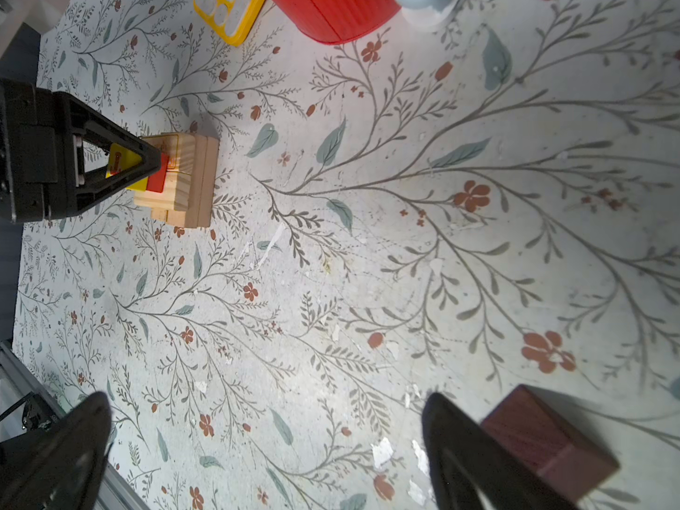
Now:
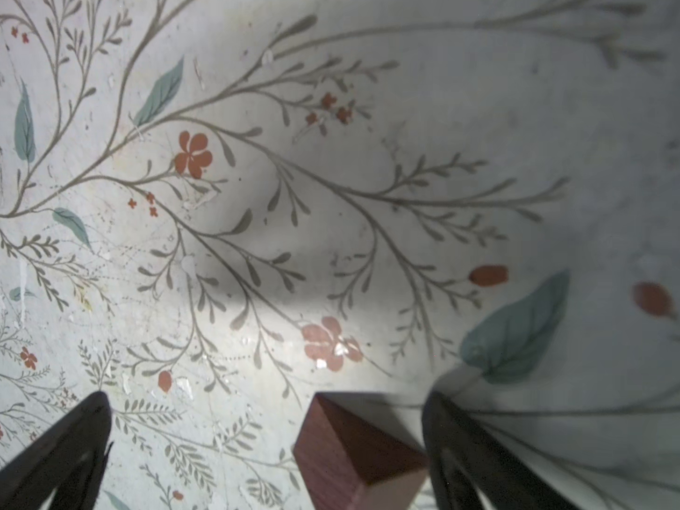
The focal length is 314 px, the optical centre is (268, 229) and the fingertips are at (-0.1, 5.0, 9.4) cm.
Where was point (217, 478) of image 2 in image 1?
[392, 427]
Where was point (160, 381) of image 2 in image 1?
[370, 339]
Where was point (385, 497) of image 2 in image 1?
[579, 468]
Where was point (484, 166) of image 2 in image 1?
out of view
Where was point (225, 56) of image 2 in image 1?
[526, 145]
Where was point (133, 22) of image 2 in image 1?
[457, 108]
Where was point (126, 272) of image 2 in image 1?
[375, 256]
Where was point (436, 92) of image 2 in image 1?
out of view
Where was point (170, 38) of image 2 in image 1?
[484, 124]
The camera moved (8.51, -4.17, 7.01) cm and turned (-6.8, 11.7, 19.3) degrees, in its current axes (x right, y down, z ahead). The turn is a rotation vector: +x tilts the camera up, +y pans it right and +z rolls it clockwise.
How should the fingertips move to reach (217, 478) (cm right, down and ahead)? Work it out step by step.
Same point in image 1: (392, 427)
Lens distortion: small
With the camera's turn undone = (392, 427) rotated by (6.8, -11.7, -19.3) degrees = (363, 333)
Parallax in x = 363 - 217 = 146 px
Pixels from centre = 363 - 268 = 95 px
Depth = (focal length · move right - pixels from centre · move ahead) / parallax = (314 · 8.51 - 95 · 7.01) / 146 = (2672.14 - 665.95) / 146 = 2006.19 / 146 = 13.7 cm
Right of the camera ≈ -2.2 cm
Down from the camera ≈ 10.2 cm
From the fingertips = (right, down, depth) - fingertips = (-2.2, 10.2, 13.7) - (-0.1, 5.0, 9.4) = (-2.1, 5.2, 4.3) cm
Would the fingertips close on that exact spot? no
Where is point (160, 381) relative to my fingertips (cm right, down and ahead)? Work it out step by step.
Same point in image 1: (370, 339)
Lens distortion: small
With the camera's turn undone = (370, 339) rotated by (6.8, -11.7, -19.3) degrees = (324, 269)
Parallax in x = 324 - 160 = 164 px
Pixels from centre = 324 - 268 = 56 px
Depth = (focal length · move right - pixels from centre · move ahead) / parallax = (314 · 8.51 - 56 · 7.01) / 164 = (2672.14 - 392.56) / 164 = 2279.58 / 164 = 13.9 cm
Right of the camera ≈ -4.8 cm
Down from the camera ≈ 6.3 cm
From the fingertips = (right, down, depth) - fingertips = (-4.8, 6.3, 13.9) - (-0.1, 5.0, 9.4) = (-4.7, 1.3, 4.5) cm
Would the fingertips close on that exact spot? no
